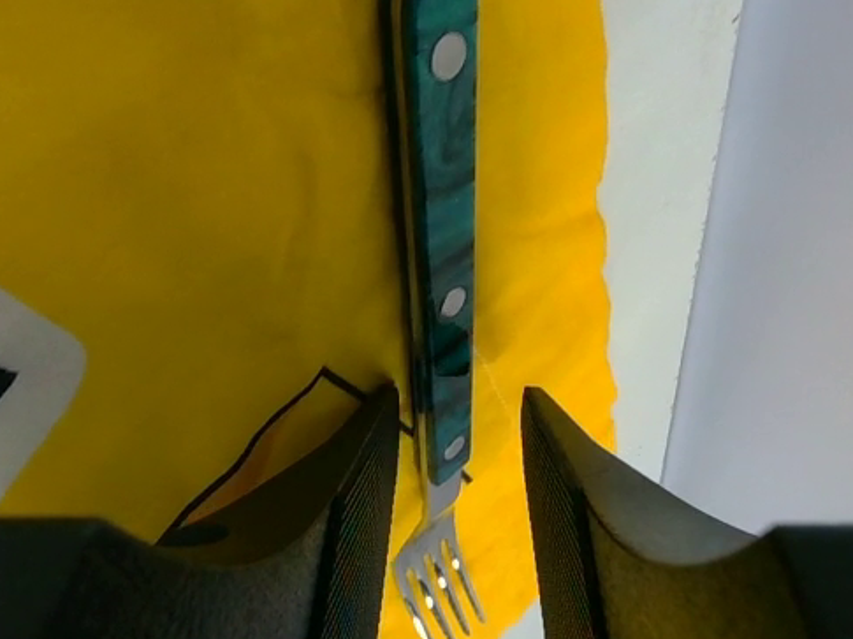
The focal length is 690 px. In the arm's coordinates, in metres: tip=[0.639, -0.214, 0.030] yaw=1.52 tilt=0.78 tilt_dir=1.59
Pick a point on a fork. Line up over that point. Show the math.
Fork: pixel (428, 0)
Going straight down, the gripper lands at: (455, 401)
Offset right in the picture ≈ -0.004 m
Offset up in the picture ≈ 0.087 m
Picture right, in the arm's axes = (cos(yaw), sin(yaw)) = (cos(1.52), sin(1.52)) = (0.051, 0.999)
Picture up, in the arm's axes = (-sin(yaw), cos(yaw)) = (-0.999, 0.051)
Move = offset right · picture right + offset up · picture up = -0.004 · (0.051, 0.999) + 0.087 · (-0.999, 0.051) = (-0.087, 0.000) m
New position = tip + move = (0.639, -0.214) + (-0.087, 0.000) = (0.552, -0.214) m
Length of the move = √((-0.087)² + 0.000²) = 0.087 m
Lined up before the move (within 0.02 m)? 0.087 ≥ 0.02, so no
